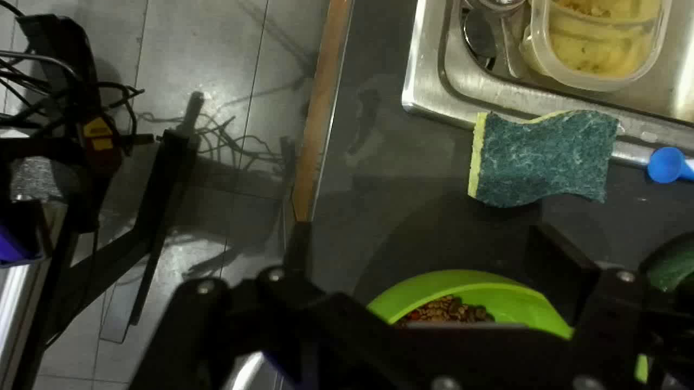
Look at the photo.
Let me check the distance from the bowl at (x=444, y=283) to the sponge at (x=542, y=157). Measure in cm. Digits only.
13
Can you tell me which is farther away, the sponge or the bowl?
sponge
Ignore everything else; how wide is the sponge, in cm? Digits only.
6
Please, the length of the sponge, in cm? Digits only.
11
